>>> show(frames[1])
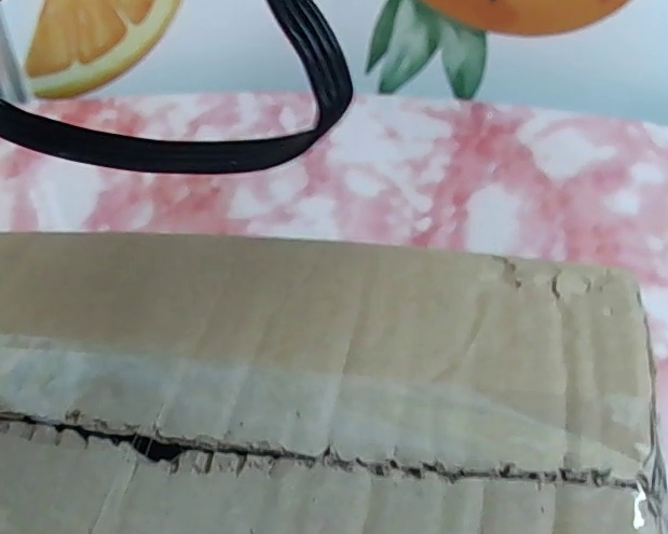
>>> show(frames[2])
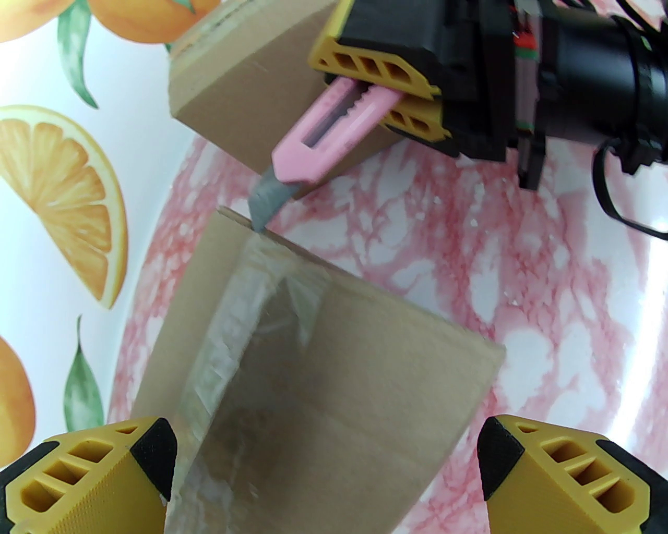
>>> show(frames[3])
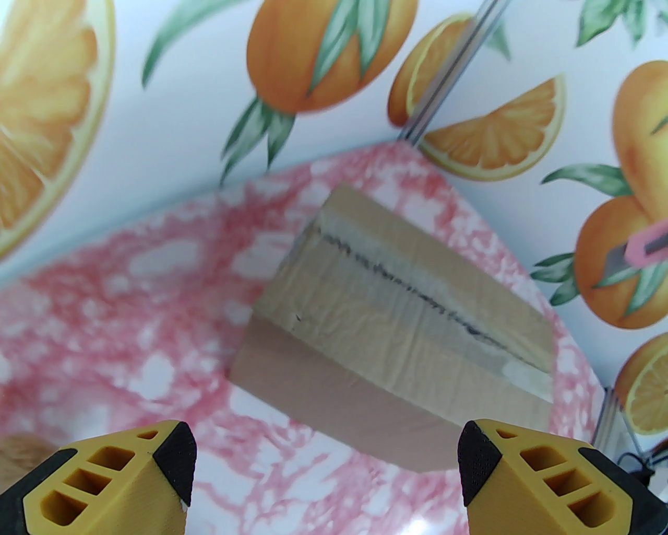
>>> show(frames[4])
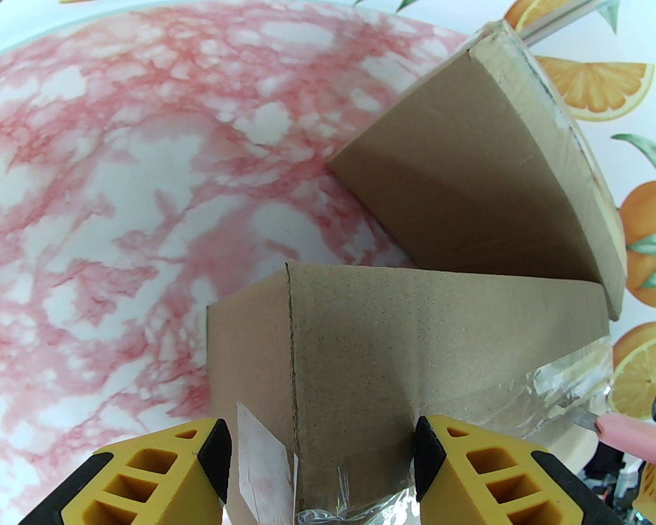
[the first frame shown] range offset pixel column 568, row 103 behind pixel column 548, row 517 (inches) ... 20
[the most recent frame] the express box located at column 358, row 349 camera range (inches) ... 3
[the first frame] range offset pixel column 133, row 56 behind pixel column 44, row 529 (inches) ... 22
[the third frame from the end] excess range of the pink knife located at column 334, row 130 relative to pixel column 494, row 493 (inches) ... 2
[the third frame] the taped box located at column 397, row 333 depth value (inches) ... 8
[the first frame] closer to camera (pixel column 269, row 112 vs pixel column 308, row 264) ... pixel column 308, row 264
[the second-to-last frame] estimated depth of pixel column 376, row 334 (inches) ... 8
